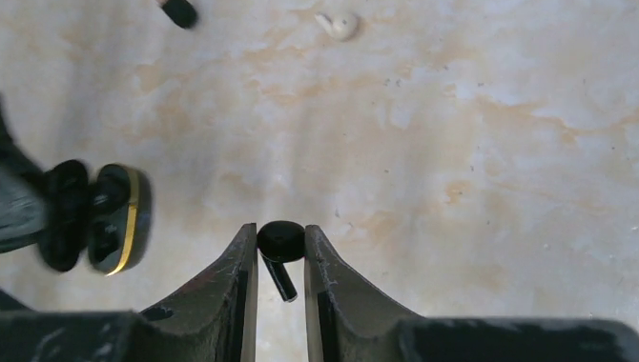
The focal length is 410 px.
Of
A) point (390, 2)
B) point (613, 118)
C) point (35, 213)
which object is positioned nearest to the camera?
point (35, 213)

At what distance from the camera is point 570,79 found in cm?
21.7

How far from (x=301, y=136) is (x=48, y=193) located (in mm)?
153

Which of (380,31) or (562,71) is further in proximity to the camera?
(380,31)

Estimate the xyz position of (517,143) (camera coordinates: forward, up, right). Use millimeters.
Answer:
(225, 20, 105)

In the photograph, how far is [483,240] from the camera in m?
0.23

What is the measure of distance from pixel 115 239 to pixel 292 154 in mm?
127

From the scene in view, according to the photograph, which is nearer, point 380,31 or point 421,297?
point 421,297

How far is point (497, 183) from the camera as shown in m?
0.23

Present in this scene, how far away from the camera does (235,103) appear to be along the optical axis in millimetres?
302

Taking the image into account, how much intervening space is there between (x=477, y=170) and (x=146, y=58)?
0.915 feet

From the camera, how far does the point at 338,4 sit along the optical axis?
10.79 inches

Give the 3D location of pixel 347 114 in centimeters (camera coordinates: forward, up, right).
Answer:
(26.5, 4.2, 1.8)

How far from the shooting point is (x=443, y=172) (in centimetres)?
23.9

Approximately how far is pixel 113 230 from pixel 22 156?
78 mm

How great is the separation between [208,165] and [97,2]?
0.21 meters

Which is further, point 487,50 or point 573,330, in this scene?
point 487,50

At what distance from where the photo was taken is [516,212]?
223mm

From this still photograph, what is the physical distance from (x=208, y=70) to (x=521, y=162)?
0.23m

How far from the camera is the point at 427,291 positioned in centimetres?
23.8

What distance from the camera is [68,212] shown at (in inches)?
7.26

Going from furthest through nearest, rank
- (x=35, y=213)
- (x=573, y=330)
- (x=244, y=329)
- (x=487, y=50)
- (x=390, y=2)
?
(x=390, y=2) → (x=487, y=50) → (x=35, y=213) → (x=244, y=329) → (x=573, y=330)

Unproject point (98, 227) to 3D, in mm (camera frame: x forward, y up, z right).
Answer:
(189, -22, -105)
